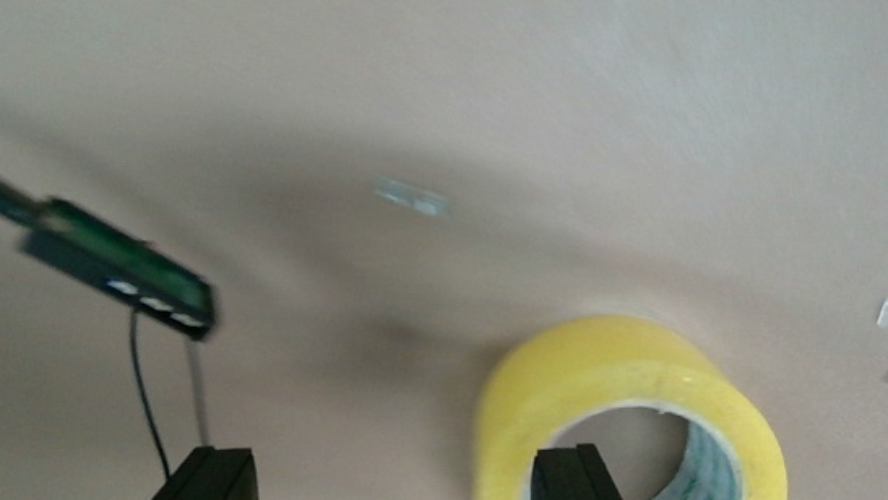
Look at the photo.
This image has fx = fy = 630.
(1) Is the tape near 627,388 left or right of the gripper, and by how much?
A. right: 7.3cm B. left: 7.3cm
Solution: A
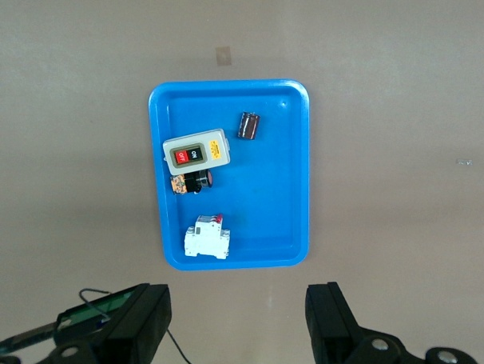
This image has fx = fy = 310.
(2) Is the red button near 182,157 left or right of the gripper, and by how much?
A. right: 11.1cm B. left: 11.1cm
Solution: B
